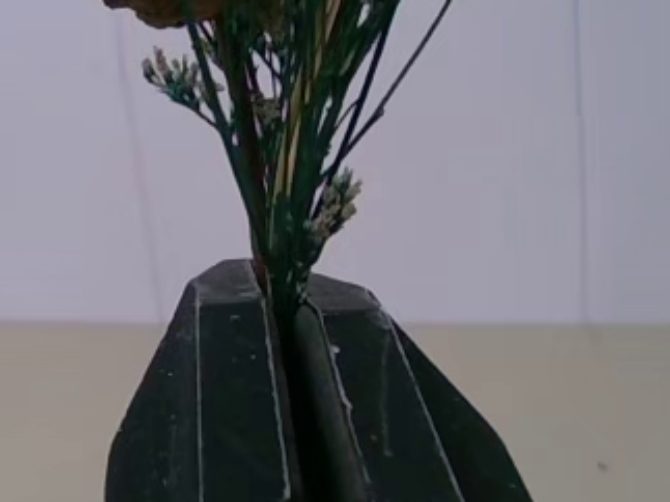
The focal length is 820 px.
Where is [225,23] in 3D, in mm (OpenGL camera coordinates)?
(-12, 24, -87)

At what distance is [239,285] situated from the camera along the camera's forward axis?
0.08 meters

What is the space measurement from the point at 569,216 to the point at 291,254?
2.002ft

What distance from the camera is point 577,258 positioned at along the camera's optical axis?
67.5cm

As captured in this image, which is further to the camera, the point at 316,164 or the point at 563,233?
the point at 563,233

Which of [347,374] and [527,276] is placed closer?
[347,374]

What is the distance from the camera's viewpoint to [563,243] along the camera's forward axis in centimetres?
67.4

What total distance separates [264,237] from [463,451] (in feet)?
0.10

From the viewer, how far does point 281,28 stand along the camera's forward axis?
85mm

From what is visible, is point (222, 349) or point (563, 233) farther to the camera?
point (563, 233)

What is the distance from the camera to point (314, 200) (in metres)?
0.09

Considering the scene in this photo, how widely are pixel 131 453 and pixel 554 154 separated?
24.65 inches

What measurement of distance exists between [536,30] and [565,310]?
0.721ft

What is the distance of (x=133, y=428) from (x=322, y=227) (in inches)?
1.25

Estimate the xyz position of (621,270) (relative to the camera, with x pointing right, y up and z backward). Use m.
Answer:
(0.216, -0.014, -0.671)

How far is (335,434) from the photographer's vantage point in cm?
6.7

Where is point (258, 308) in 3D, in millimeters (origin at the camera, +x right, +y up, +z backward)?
(-7, -5, -79)

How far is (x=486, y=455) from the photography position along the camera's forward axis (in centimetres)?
6.9

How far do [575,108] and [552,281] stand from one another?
0.14m

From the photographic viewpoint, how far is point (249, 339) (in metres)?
0.07

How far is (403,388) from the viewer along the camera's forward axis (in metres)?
0.07
